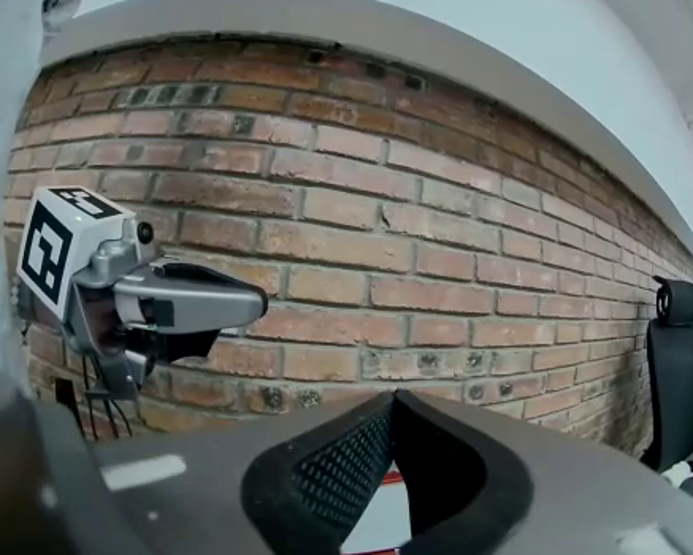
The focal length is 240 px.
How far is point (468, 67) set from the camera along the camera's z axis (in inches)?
11.88

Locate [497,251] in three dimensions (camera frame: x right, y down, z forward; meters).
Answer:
(0.282, -0.051, 0.391)

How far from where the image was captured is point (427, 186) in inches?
14.99

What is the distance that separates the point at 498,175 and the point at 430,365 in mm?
398

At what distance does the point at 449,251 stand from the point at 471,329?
0.484 ft

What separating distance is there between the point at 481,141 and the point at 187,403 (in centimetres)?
70.3

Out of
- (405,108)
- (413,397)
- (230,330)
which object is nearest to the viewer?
(413,397)

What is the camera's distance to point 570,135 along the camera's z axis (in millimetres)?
354

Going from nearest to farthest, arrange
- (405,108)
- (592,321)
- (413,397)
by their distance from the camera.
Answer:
(413,397) < (405,108) < (592,321)

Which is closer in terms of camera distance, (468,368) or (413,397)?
(413,397)

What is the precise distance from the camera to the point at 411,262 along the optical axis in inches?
14.75

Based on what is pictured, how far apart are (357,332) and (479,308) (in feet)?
0.74

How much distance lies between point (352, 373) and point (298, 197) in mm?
282

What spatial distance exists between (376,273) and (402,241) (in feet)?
0.22

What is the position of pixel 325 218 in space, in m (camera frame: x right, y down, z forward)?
(-0.032, -0.090, 0.361)

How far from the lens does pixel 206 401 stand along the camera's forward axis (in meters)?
0.33

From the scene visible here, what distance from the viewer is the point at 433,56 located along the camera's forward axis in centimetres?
30.3

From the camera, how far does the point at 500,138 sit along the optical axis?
15.68 inches

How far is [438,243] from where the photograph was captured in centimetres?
38.3

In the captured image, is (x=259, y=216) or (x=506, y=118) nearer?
(x=259, y=216)

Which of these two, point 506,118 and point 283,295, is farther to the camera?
point 506,118

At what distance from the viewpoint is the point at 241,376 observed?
34.2cm

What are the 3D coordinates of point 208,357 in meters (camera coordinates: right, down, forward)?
(-0.209, 0.117, 0.337)
